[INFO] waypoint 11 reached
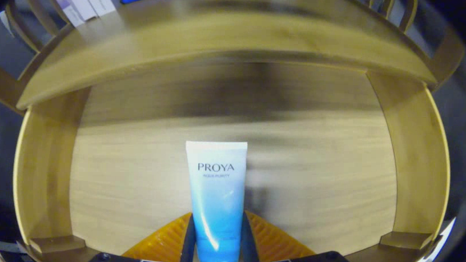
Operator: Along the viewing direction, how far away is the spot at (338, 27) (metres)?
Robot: 0.142 meters
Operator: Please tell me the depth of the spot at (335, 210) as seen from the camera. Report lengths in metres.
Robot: 0.156 meters
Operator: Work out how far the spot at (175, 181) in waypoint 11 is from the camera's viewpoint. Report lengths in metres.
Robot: 0.177 meters
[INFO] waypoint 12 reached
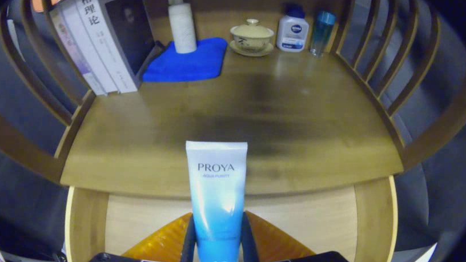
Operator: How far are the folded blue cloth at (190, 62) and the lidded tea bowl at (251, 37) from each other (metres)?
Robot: 0.124 meters
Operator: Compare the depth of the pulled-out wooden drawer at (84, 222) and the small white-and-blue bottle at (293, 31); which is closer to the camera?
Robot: The pulled-out wooden drawer
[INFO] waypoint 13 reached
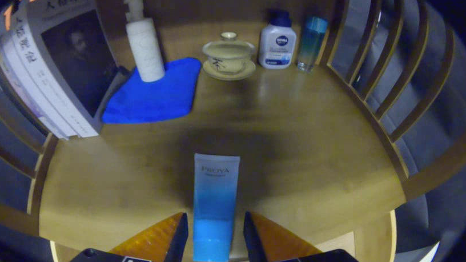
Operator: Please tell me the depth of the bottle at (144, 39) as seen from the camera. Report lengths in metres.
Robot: 0.219 meters
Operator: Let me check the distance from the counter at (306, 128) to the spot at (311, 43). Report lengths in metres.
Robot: 0.199 meters
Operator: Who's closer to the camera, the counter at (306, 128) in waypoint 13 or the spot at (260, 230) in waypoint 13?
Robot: The spot at (260, 230) in waypoint 13
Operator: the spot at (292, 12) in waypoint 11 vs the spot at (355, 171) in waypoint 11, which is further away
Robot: The spot at (355, 171) in waypoint 11
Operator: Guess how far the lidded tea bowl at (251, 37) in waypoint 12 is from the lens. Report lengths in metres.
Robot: 0.294 meters
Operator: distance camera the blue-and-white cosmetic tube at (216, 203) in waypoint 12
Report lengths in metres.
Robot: 0.107 meters
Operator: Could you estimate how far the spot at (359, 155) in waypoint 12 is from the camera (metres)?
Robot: 0.216 meters
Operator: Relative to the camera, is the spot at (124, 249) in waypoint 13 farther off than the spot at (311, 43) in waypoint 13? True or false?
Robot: False
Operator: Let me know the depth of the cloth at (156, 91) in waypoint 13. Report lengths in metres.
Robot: 0.259 meters
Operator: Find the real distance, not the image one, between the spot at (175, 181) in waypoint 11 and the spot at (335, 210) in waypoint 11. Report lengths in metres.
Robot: 0.175 meters
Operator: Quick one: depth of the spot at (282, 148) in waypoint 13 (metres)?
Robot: 0.217 meters
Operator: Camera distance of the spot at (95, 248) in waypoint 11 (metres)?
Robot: 0.133 meters
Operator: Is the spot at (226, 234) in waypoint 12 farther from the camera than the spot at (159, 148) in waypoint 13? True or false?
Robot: False
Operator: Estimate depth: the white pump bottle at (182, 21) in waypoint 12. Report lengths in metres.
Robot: 0.273 meters
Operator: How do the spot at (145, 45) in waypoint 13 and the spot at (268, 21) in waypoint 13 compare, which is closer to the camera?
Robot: The spot at (145, 45) in waypoint 13
